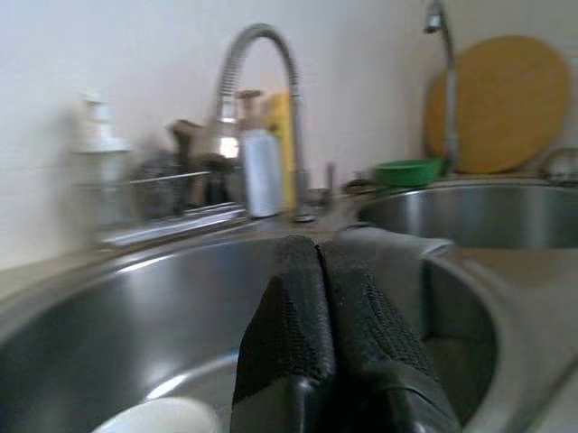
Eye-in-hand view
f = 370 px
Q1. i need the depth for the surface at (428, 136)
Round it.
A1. roughly 0.88 metres

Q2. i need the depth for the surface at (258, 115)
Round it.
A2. roughly 0.55 metres

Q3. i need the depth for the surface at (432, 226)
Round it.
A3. roughly 0.70 metres

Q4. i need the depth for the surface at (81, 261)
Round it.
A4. roughly 0.42 metres

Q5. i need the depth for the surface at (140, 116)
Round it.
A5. roughly 0.49 metres

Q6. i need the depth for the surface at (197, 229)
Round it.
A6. roughly 0.49 metres

